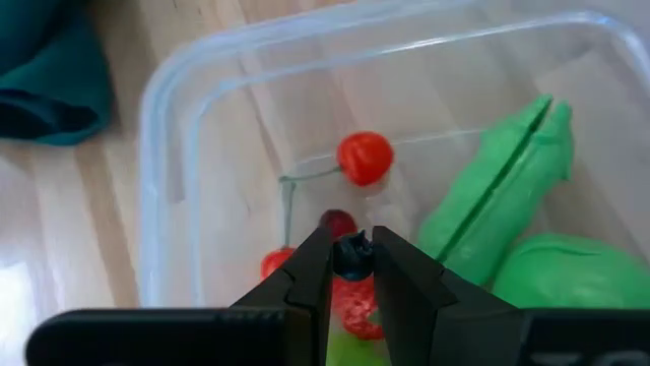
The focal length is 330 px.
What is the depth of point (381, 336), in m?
0.110
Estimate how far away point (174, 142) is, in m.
0.176
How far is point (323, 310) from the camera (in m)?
0.066
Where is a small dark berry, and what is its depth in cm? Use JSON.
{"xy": [352, 252], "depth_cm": 9.3}
